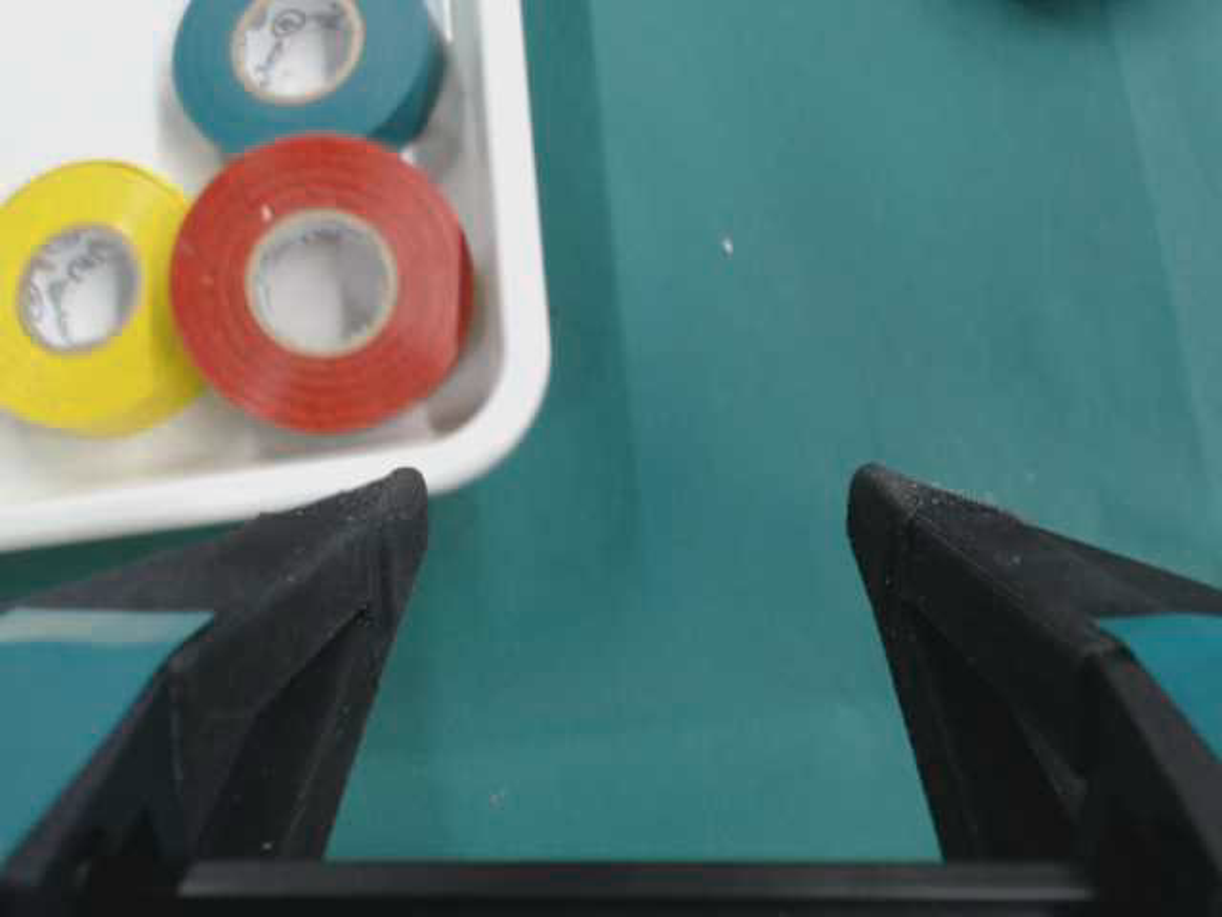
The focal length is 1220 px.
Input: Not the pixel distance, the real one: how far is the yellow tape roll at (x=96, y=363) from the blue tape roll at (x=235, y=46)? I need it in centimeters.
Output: 9.4
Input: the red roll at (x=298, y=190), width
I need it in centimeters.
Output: 7.3
